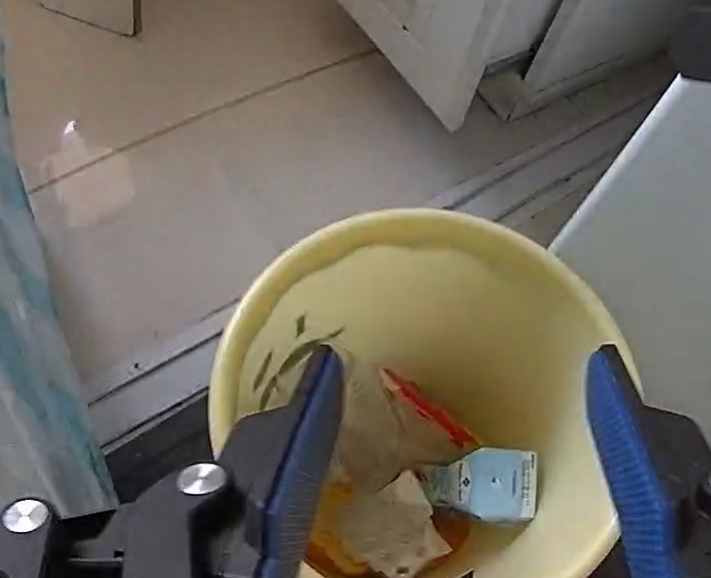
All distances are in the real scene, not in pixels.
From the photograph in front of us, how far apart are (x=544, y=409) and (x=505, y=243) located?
0.392 feet

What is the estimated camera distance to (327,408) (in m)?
0.110

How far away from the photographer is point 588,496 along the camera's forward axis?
0.307 meters

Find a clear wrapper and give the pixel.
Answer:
(381,426)

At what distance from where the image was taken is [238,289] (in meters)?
0.575

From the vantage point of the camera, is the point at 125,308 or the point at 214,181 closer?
the point at 125,308

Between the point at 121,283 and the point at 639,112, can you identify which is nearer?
the point at 121,283

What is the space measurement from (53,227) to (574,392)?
1.656ft

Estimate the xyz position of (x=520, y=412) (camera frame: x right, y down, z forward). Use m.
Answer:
(0.110, 0.086, 0.406)

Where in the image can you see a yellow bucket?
(546, 316)

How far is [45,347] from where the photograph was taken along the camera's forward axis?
292mm

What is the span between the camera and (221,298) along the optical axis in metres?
0.570

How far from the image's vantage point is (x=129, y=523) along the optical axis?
0.076 m

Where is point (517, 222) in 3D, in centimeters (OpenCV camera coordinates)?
(17.4, -7.1, 64.8)

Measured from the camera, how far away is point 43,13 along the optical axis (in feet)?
2.260

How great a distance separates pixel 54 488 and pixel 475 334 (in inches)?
12.36

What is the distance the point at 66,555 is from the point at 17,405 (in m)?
0.087

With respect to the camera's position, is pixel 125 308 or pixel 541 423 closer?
pixel 541 423

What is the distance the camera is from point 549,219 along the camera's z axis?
0.656 m
